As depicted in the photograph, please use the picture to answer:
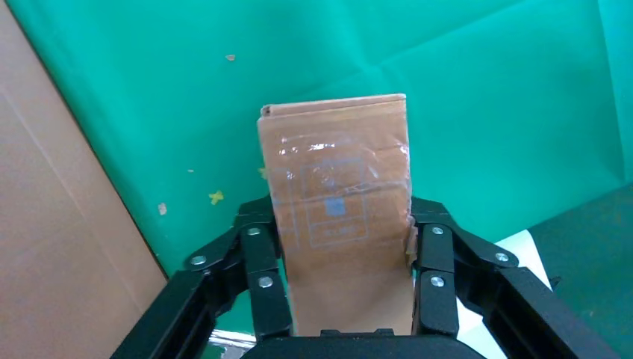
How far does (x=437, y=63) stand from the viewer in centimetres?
22.2

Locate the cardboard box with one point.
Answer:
(336, 187)

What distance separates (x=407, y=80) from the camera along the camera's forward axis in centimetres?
22.4

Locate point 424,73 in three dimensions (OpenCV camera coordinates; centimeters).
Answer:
(7.8, -7.3, 22.4)

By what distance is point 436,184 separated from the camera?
0.815ft

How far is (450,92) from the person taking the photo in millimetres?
229

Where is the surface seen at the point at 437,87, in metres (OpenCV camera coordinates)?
(0.089, -0.064, 0.227)

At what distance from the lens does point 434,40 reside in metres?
0.218

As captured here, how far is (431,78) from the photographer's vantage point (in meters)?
0.225

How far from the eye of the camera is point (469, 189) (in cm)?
25.2

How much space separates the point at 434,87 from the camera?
0.227 meters
